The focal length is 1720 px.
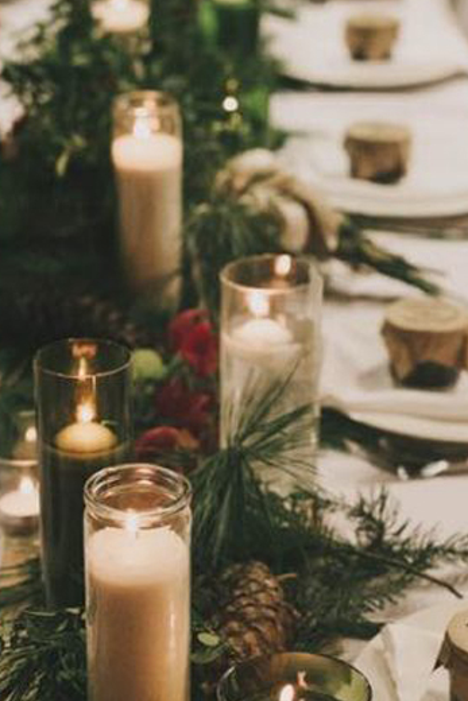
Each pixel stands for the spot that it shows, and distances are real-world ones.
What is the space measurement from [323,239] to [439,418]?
0.32 meters

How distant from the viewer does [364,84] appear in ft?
7.77

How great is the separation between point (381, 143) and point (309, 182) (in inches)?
3.6

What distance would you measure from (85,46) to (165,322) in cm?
34

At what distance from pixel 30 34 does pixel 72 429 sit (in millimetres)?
1595

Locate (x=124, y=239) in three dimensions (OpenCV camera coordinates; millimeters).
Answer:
(-101, -103, 1601)

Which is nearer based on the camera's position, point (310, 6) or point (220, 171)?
point (220, 171)

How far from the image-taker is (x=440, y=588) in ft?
4.03

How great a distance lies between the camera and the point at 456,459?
4.71 feet

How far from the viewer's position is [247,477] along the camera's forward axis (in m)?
1.16

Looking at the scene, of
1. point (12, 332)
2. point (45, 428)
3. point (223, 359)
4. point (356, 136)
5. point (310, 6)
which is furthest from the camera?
point (310, 6)

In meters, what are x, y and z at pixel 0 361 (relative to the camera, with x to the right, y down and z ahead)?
(-0.21, 0.01, 1.58)

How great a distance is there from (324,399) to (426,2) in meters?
1.51

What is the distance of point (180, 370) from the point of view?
1425mm

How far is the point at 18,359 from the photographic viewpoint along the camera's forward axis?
5.21ft

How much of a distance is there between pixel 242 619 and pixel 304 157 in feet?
3.60

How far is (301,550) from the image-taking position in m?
1.19

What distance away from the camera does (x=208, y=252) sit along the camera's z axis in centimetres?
161

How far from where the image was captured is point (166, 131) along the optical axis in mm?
1583

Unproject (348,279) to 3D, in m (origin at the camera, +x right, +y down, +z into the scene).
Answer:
(0.12, -0.07, 1.77)

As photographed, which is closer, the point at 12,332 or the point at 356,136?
the point at 12,332

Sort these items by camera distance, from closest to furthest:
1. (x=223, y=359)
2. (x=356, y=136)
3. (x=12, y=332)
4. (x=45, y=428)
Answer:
(x=45, y=428) → (x=223, y=359) → (x=12, y=332) → (x=356, y=136)
